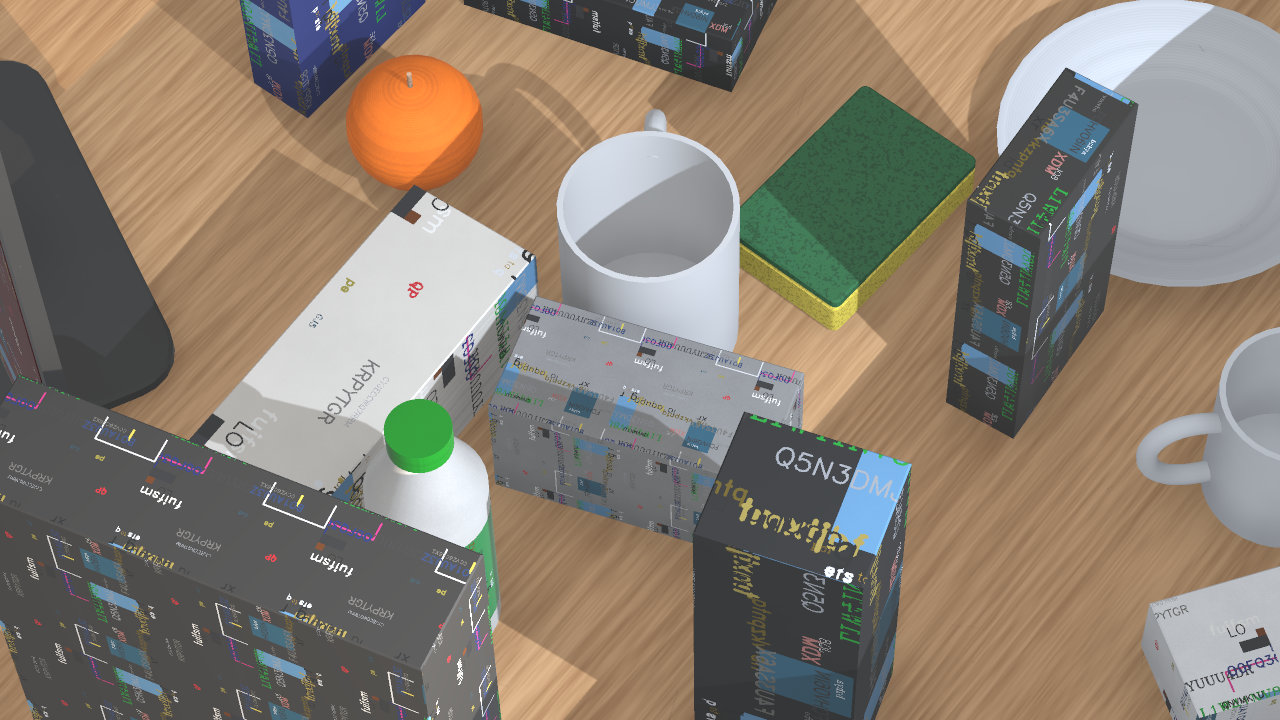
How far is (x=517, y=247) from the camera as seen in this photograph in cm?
176.4

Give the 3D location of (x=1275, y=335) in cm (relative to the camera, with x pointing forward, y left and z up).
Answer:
(172.7, -29.7, 1.1)

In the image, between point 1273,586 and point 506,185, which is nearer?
point 1273,586

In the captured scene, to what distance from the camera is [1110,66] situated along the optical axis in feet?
6.215

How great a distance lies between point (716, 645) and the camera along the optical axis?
5.312 ft

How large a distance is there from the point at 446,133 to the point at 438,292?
0.109 m

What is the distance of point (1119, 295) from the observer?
72.10 inches

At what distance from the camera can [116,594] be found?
146.4 cm

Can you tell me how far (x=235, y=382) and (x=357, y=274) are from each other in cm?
10.0

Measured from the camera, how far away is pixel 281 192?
6.142ft

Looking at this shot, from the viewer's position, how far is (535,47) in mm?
1918

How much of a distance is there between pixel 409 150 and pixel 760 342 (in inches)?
7.78

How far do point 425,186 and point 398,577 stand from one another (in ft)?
1.508

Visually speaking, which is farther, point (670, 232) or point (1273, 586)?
point (670, 232)

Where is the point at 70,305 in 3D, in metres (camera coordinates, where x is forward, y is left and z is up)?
(1.826, 0.282, 0.027)

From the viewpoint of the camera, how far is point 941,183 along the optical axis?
1.834 meters

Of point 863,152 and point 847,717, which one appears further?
point 863,152
